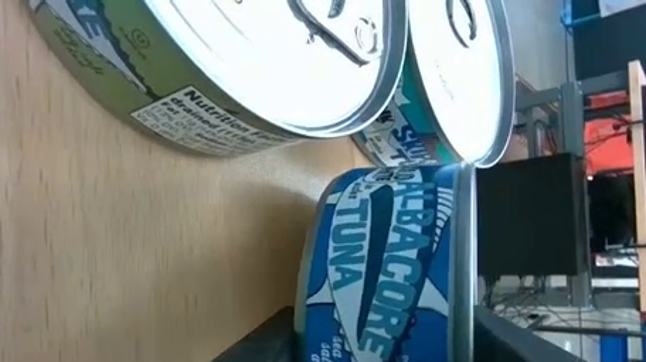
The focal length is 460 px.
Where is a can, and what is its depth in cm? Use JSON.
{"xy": [235, 77], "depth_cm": 8.0}
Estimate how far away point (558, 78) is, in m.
4.192
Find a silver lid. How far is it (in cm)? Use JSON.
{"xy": [302, 57], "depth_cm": 9.5}
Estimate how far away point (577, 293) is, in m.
2.358
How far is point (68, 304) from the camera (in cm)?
8.6
